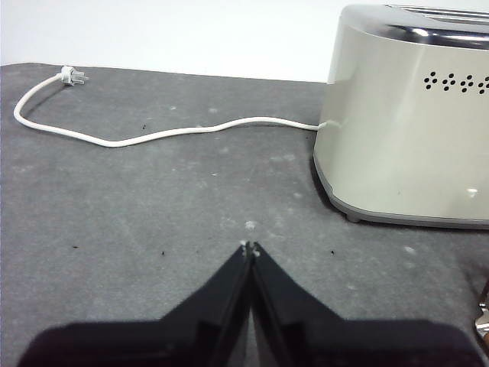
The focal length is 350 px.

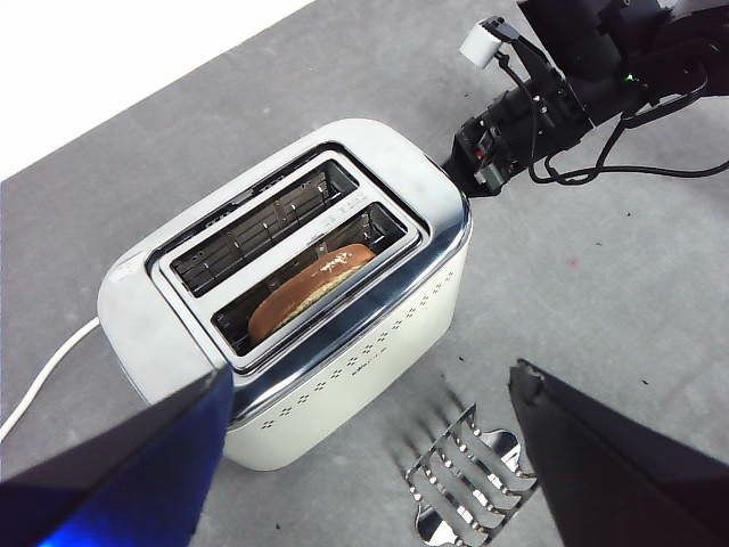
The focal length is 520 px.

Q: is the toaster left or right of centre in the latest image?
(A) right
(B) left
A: B
